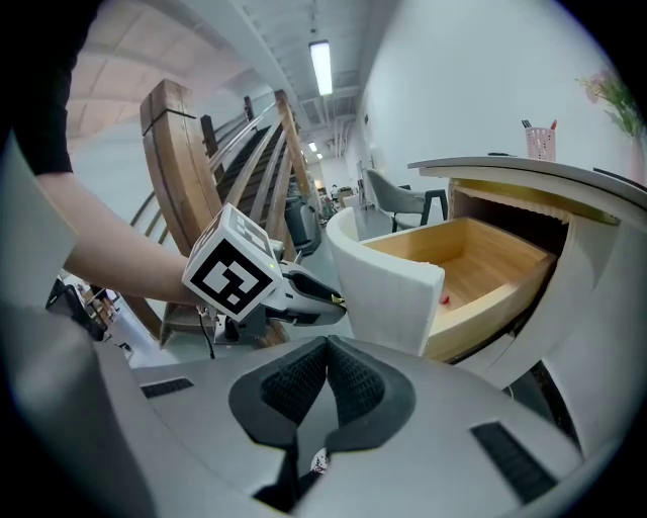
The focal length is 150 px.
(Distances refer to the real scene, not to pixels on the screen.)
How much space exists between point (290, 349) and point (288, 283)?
0.349 feet

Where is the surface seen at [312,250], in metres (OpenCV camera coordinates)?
(-0.197, -0.118, 2.031)

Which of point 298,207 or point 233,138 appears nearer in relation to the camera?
point 233,138

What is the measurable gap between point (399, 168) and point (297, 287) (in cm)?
204.6

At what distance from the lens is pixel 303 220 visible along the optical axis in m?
1.824

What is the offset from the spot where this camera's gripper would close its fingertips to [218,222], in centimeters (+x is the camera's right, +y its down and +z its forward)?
(-8.6, -8.5, 0.6)

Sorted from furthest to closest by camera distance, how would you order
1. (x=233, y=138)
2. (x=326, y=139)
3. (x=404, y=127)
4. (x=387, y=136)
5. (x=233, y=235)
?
(x=326, y=139), (x=387, y=136), (x=404, y=127), (x=233, y=138), (x=233, y=235)

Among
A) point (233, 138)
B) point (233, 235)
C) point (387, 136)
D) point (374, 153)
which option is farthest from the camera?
point (374, 153)

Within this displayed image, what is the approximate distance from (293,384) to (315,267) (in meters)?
1.620

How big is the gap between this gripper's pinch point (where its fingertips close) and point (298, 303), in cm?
6.8

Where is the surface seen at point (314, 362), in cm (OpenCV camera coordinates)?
(-0.8, 6.5, 8.5)

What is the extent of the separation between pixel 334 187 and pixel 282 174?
2.715 m

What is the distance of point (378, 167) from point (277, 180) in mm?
1912

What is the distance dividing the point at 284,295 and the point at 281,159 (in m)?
2.306

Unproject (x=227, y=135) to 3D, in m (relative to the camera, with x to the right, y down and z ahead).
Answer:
(-2.145, -2.676, 2.403)

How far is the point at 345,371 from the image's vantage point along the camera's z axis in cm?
8.1

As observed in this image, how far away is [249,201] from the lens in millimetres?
1597

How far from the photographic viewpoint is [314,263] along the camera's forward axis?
1.769 meters

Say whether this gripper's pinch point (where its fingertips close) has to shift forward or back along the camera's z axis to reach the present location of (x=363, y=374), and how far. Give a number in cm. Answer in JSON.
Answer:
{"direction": "back", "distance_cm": 3.9}

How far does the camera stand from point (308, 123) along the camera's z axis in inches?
121.16

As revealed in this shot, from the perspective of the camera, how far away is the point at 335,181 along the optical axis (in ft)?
13.315

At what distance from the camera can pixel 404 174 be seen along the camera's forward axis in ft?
5.020

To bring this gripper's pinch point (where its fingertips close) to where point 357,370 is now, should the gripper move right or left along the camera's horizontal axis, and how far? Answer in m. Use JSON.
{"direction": "right", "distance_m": 0.023}

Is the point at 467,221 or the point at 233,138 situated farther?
the point at 233,138

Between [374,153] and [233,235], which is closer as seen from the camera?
[233,235]

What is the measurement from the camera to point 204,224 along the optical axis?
0.425 meters

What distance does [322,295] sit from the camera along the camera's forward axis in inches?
9.27
